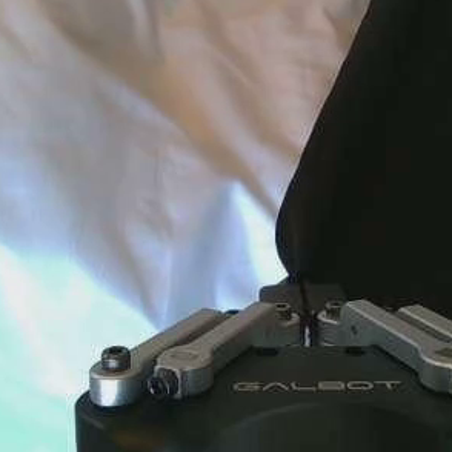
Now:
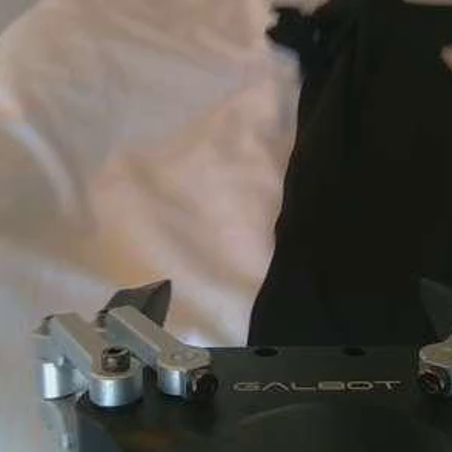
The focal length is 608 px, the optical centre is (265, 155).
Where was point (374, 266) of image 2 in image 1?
[406, 164]
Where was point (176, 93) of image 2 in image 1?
out of view
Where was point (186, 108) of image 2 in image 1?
out of view
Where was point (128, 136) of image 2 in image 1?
out of view
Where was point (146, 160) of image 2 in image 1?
[217, 8]
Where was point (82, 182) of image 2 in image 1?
[155, 15]
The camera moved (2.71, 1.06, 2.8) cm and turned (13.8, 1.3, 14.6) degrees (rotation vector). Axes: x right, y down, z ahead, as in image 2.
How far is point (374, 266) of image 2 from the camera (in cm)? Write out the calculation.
Match in image 1: (406, 164)
Lens distortion: small
Corrected for the turn = (406, 164) rotated by (-13.8, -1.3, -14.6) degrees = (412, 276)
Shift in x = 412 - 374 = 38 px
Pixels from centre = 412 - 265 = 147 px
Depth = (focal length * move right - pixels from centre * move ahead) / shift = (608 * 2.71 - 147 * 2.8) / 38 = (1647.68 - 411.6) / 38 = 1236.08 / 38 = 32.5 cm
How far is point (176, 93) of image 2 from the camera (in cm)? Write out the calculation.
Match in image 1: out of view, so can't triangulate
Depth by eye ~ 52.9 cm
